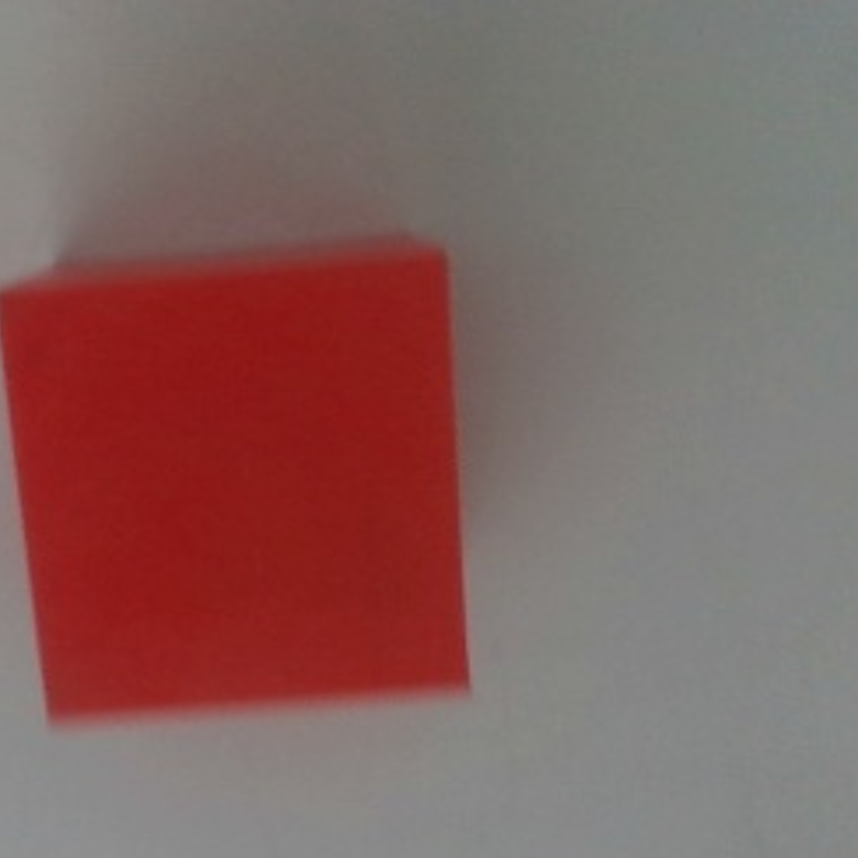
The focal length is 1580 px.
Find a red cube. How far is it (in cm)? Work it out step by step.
Pixel: (239, 478)
Opposite edges: (219, 256), (257, 706)
Size in the image = sqrt((257 - 219)^2 + (706 - 256)^2) = 452 px
Physical size ≈ 5.0 cm
Distance from the camera = focal length * physical size / size in the image = 1580 * 5.0 / 452 = 17.5 cm
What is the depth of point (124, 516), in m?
0.174
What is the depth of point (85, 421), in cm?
17.1
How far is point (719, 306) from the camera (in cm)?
21.8
